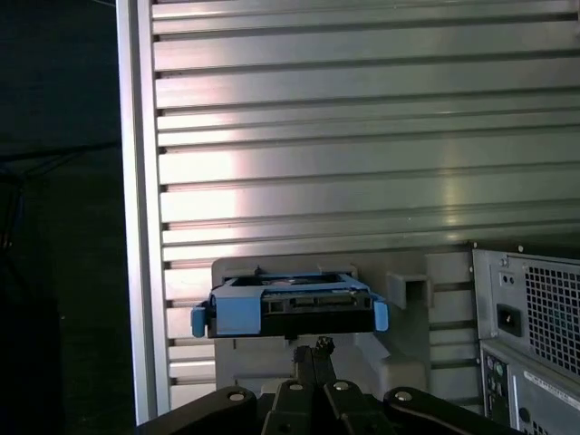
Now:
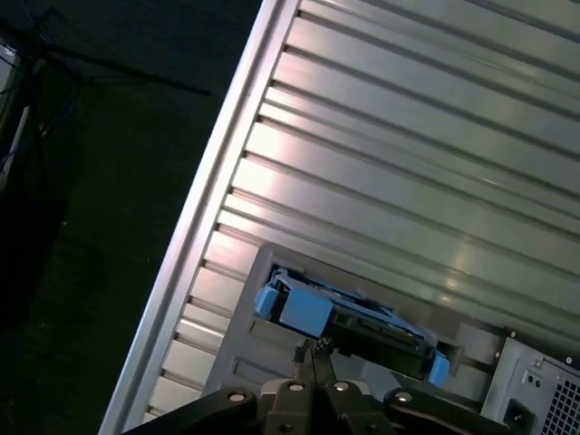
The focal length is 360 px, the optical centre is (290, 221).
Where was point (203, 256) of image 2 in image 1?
[165, 298]
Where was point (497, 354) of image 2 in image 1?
[471, 269]
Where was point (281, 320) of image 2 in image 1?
[219, 333]
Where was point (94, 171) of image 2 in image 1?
[69, 257]
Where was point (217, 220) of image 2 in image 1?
[163, 259]
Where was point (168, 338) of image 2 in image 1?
[165, 386]
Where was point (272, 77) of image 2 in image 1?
[156, 107]
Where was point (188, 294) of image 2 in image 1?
[167, 338]
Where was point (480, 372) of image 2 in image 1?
[462, 291]
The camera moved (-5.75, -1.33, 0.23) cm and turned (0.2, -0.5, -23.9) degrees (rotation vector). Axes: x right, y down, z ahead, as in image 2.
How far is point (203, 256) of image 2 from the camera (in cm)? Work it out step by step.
Same point in image 1: (165, 298)
Lens distortion: small
With the camera's turn undone = (165, 298) rotated by (-0.2, 0.5, 23.9) degrees = (148, 243)
Shift in x = 148 - 203 = -55 px
Pixels from centre = 148 - 290 = -142 px
Depth = (focal length * move right - pixels from centre * move ahead) / shift = (360 * (-5.75) - (-142) * 0.23) / (-55) = (-2070 - (-32.66)) / (-55) = -2037.34 / (-55) = 37.0 cm
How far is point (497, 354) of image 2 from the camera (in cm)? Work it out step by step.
Same point in image 1: (471, 269)
Lens distortion: small
With the camera's turn undone = (471, 269) rotated by (-0.2, 0.5, 23.9) degrees = (440, 341)
Shift in x = 440 - 497 = -57 px
Pixels from centre = 440 - 290 = 150 px
Depth = (focal length * move right - pixels from centre * move ahead) / shift = (360 * (-5.75) - 150 * 0.23) / (-57) = (-2070 - 34.5) / (-57) = -2104.5 / (-57) = 36.9 cm
